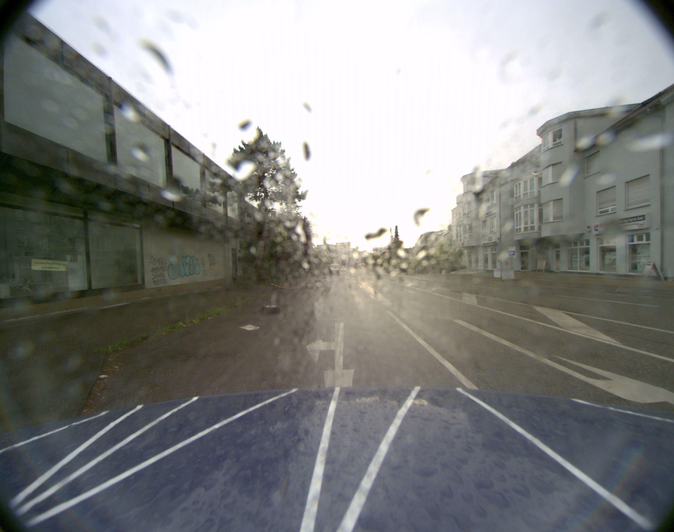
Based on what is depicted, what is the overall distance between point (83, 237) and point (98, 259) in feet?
8.98

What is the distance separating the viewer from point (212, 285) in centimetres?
1542

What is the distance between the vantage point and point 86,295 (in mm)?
7740

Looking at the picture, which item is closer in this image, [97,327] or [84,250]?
[97,327]

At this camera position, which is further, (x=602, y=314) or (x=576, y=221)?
(x=576, y=221)

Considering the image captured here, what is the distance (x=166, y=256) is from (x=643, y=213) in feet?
85.1

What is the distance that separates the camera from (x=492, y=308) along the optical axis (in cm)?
814

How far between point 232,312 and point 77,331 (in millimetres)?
3850

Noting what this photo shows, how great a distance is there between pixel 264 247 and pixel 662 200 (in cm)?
2562

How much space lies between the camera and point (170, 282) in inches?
455

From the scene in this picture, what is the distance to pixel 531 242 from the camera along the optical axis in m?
22.9

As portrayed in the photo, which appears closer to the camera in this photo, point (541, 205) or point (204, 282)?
point (204, 282)

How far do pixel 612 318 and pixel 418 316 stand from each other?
4952 mm

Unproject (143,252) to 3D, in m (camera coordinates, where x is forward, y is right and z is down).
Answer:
(10.02, -8.26, -0.68)

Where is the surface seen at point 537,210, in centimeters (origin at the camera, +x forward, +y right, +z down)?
(2040, 1713, -505)

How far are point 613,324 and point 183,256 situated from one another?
1666cm

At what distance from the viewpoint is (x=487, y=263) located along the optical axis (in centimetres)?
2754

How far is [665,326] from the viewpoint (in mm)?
5469

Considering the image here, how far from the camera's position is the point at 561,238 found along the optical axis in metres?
19.6

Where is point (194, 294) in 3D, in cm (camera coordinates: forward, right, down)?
(1325, -807, 144)

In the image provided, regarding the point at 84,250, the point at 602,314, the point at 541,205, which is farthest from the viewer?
the point at 541,205

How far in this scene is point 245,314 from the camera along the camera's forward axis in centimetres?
842

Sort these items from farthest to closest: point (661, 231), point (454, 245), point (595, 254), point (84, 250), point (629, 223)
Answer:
point (454, 245), point (595, 254), point (629, 223), point (661, 231), point (84, 250)
